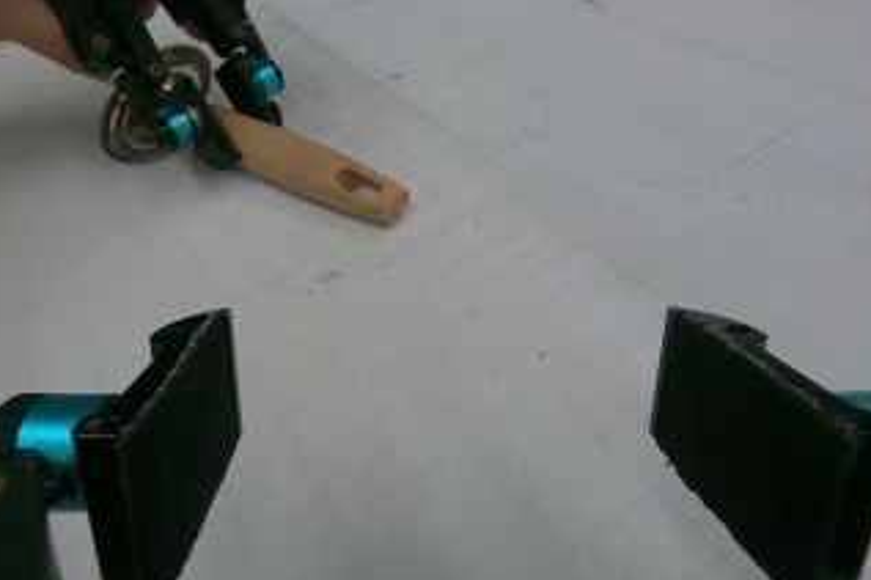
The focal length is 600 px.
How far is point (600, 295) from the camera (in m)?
0.192
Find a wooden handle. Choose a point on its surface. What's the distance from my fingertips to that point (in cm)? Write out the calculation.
Where the fingertips would meet: pixel (432, 358), depth ~ 11.2 cm
Wooden handle: pixel (289, 160), depth ~ 25.2 cm
Forward = object depth - fingertip depth = 25.2 - 11.2 = 14.0 cm
Right of the fingertips ~ -4.9 cm
Down from the fingertips ~ -7.5 cm
Distance = sqrt(forward**2 + right**2 + down**2) = sqrt(14.0**2 + (-4.9)**2 + (-7.5)**2) = 16.6 cm
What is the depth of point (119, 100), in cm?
29.8
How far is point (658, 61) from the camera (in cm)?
27.5
